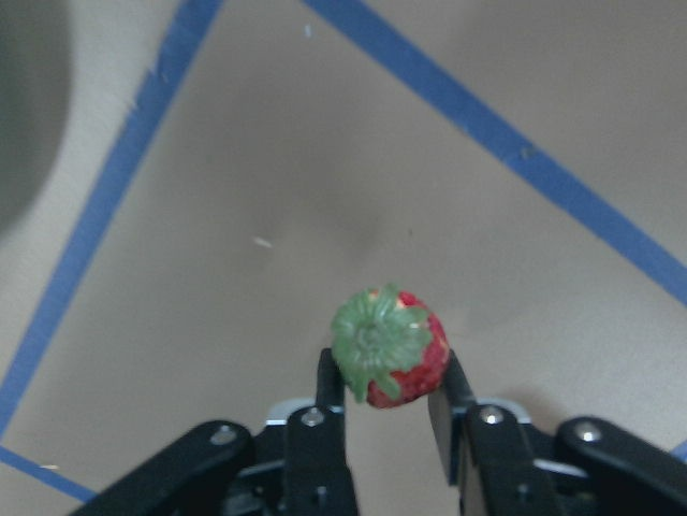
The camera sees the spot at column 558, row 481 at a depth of 9 centimeters.
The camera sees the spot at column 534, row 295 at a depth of 17 centimeters.
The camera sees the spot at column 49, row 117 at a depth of 16 centimeters.
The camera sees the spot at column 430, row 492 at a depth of 22 centimeters.
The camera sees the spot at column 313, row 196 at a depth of 16 centimeters.
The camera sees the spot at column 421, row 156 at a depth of 15 centimeters.
